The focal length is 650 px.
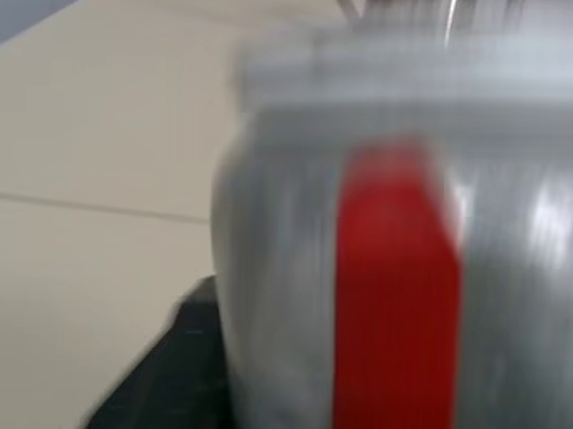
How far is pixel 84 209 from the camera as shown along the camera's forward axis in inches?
9.56

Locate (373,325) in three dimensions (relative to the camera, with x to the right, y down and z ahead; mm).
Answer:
(8, 10, 55)

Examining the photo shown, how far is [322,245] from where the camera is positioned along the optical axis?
0.191ft

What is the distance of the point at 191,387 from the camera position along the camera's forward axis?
0.065 metres

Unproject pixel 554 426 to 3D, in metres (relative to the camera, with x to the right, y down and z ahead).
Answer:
(0.024, 0.019, 0.054)

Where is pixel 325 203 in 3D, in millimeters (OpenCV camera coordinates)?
(4, -1, 59)

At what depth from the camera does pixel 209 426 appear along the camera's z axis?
0.062 metres

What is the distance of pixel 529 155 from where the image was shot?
0.193ft

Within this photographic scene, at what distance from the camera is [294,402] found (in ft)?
0.195

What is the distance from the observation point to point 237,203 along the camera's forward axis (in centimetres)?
6.3

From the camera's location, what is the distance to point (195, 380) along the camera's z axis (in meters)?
0.065

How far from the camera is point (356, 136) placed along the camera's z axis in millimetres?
62
